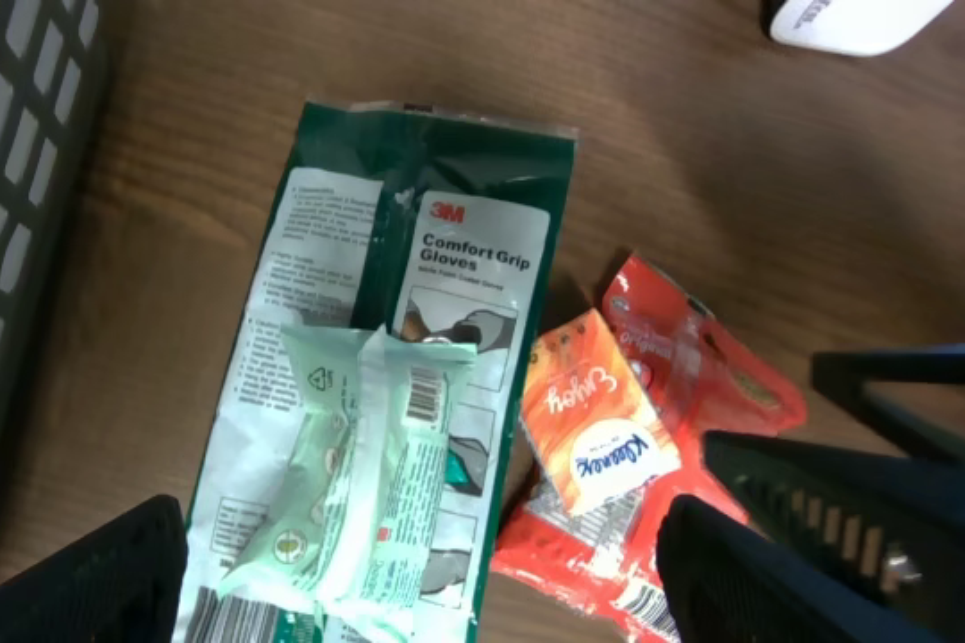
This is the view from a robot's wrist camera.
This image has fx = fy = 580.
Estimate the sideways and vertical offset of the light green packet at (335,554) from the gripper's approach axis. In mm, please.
Left by 30 mm, down by 101 mm.

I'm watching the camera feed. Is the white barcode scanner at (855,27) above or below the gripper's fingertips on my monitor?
Above.

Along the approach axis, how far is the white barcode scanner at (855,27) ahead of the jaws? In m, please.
About 0.304 m.

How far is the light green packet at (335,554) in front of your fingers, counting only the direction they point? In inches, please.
About 3.4 in.

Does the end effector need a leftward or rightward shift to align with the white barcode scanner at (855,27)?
Right.

